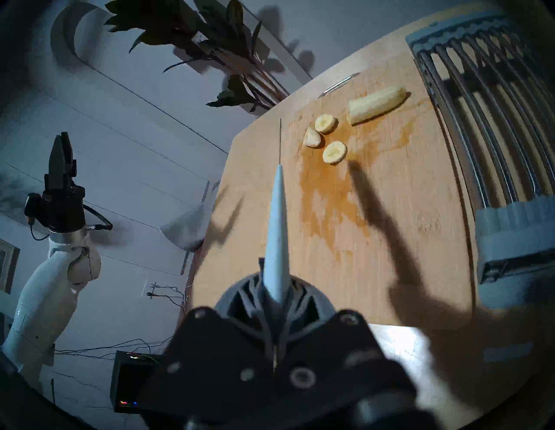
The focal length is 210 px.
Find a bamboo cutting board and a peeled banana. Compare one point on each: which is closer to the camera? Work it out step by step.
Bamboo cutting board: at (378, 235), depth ≈ 20.3 cm
Peeled banana: at (369, 106), depth ≈ 24.9 cm
Depths: 20.3 < 24.9
Closer to the camera: bamboo cutting board
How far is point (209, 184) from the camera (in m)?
2.675
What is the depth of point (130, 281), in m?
1.773
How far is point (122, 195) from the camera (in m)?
1.915
